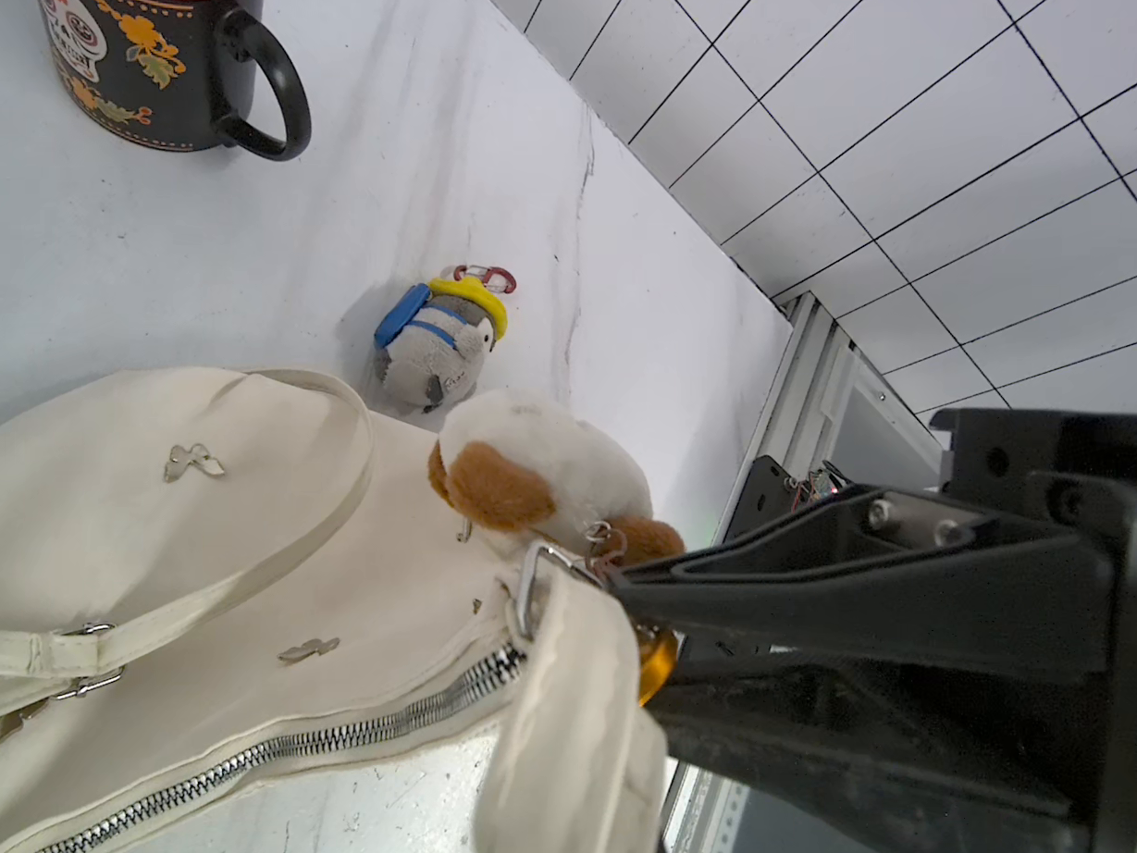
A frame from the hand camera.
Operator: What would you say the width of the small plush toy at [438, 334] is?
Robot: 6.2 cm.
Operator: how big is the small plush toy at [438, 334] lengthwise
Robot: 9.9 cm.
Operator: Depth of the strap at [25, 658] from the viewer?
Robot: 25.0 cm.
